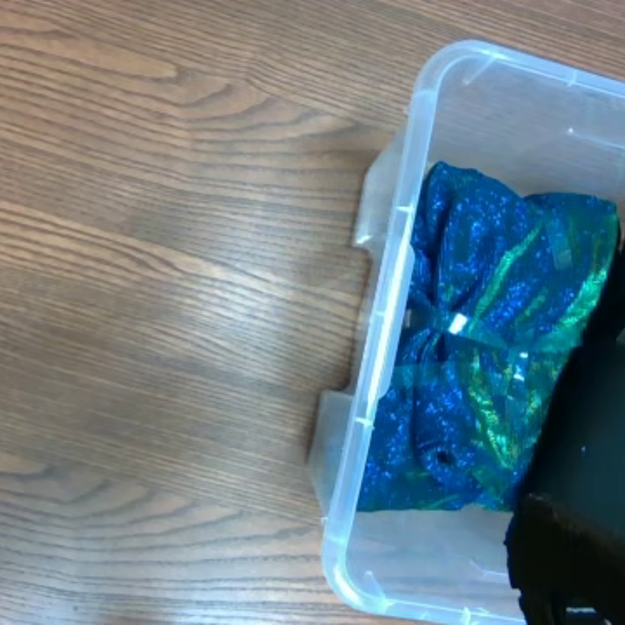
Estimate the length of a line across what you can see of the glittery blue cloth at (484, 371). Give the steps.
Real size: about 19.4 cm
Endpoints: (454, 509), (523, 198)
Size in the image = sqrt((523 - 454)^2 + (509 - 198)^2) = 319 px
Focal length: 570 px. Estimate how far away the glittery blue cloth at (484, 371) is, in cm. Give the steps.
Depth = focal length * real size / size in the image = 570 * 19.4 / 319 = 34.7 cm
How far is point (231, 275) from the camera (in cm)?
39.1
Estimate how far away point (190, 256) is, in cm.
38.8
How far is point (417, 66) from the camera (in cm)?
40.6
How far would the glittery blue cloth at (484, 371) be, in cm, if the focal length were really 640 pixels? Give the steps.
Depth = focal length * real size / size in the image = 640 * 19.4 / 319 = 38.9 cm
